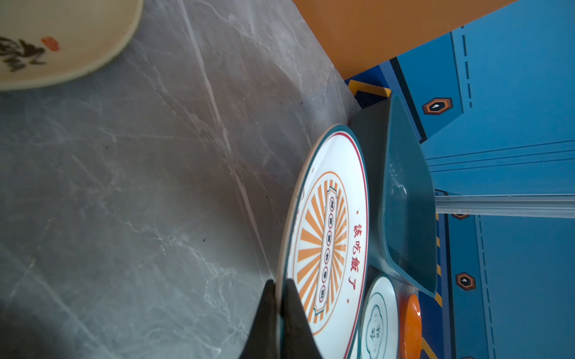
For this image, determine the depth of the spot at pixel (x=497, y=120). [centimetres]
36.7
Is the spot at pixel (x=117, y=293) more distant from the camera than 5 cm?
yes
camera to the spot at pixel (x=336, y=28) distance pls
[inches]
11.5
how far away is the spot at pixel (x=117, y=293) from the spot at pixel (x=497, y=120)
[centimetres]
57.5
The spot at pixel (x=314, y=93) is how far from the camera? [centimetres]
27.7
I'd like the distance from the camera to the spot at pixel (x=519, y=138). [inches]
15.5
